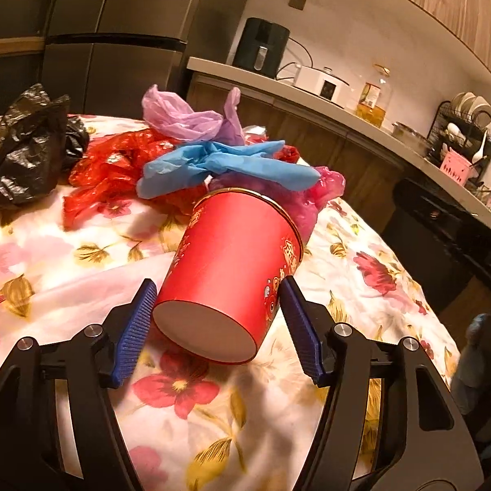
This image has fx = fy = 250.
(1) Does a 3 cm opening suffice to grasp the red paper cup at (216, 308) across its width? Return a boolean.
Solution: false
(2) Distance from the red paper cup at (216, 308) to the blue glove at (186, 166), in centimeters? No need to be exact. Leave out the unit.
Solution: 11
